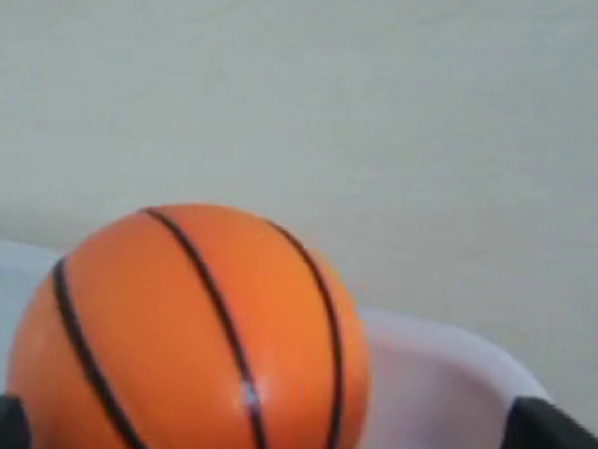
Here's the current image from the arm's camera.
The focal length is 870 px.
the spot at pixel (x=368, y=82) depth value (millimetres): 219
sensor-to-spot at pixel (x=121, y=39) distance (millimetres): 267
the spot at pixel (x=368, y=82) ↔ the spot at pixel (x=142, y=373) distance (millimetres): 130
d(the spot at pixel (x=581, y=361), the spot at pixel (x=121, y=39)) (millimetres): 171
